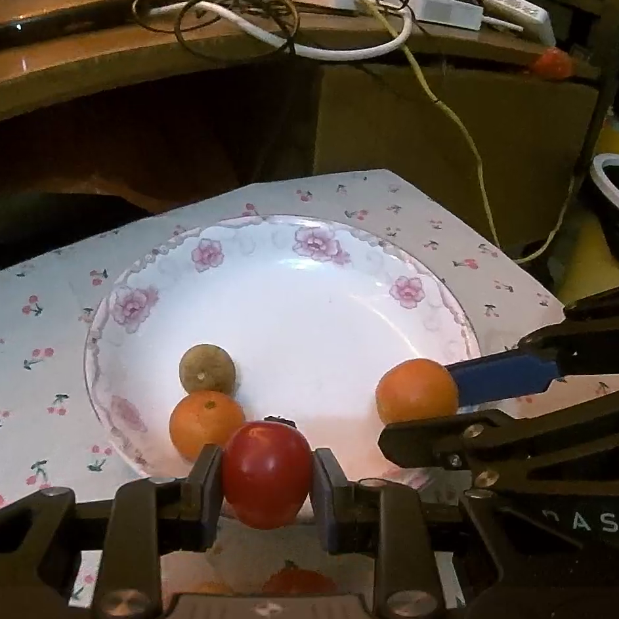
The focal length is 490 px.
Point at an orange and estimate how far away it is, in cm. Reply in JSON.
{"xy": [416, 390], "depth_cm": 17.0}
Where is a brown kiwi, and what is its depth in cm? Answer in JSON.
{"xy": [205, 367], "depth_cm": 21.1}
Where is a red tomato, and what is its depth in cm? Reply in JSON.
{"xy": [267, 472], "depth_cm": 13.2}
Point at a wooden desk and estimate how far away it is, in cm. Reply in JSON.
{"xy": [105, 65], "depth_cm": 23.3}
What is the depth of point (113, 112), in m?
0.366
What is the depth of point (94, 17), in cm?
29.6
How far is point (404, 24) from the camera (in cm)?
32.8
